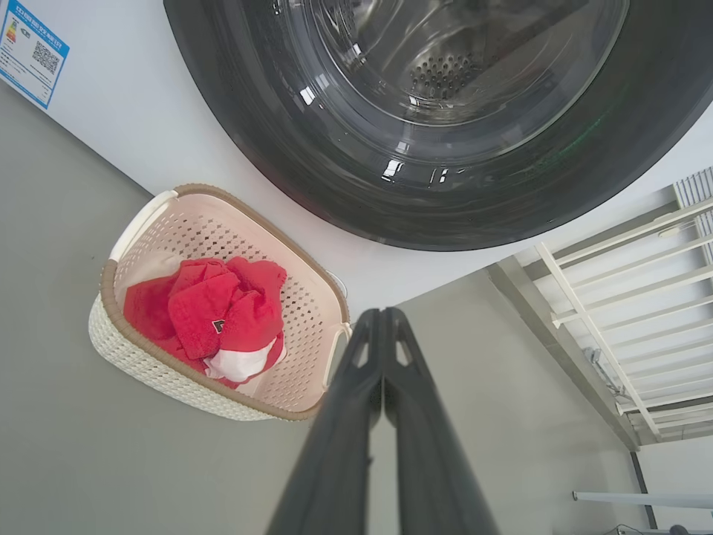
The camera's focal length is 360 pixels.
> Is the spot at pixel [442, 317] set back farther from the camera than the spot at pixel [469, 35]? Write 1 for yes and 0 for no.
1
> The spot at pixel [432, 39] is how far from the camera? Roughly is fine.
384 mm
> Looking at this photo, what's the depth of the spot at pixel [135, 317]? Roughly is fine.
427 mm
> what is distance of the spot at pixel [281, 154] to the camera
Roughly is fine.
411 mm
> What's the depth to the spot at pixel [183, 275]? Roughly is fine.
429 mm
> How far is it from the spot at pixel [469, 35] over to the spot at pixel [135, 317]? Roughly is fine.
475 mm
